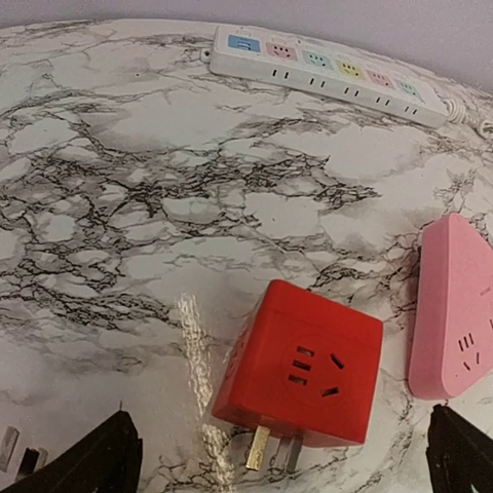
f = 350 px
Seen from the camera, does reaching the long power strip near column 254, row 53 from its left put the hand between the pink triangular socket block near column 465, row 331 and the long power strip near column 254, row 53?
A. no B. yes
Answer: A. no
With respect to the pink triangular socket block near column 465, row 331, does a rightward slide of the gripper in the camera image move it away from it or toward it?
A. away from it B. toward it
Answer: B. toward it
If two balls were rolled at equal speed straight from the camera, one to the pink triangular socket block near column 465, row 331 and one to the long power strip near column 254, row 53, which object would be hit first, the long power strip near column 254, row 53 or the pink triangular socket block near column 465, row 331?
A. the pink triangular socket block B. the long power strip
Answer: A. the pink triangular socket block
